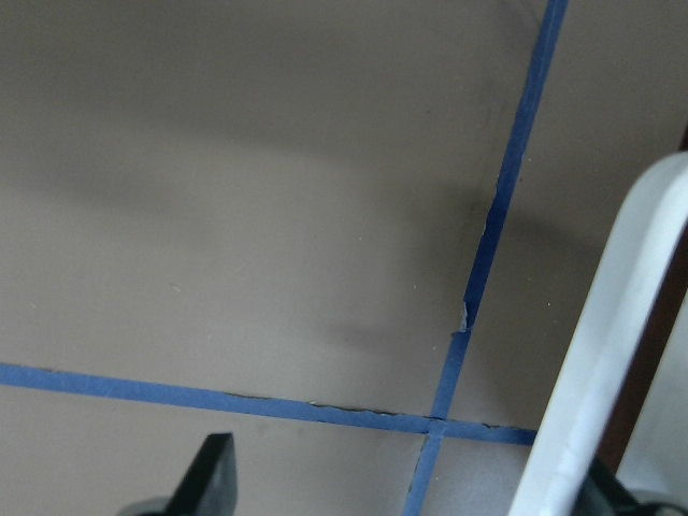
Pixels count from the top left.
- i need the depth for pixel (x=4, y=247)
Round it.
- ~21 cm
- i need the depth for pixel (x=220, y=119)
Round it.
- ~21 cm
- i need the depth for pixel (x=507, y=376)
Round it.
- ~27 cm
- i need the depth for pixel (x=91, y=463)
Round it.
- ~23 cm
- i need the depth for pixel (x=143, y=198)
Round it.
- ~21 cm
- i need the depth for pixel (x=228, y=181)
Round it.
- ~22 cm
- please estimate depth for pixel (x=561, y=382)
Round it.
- ~14 cm
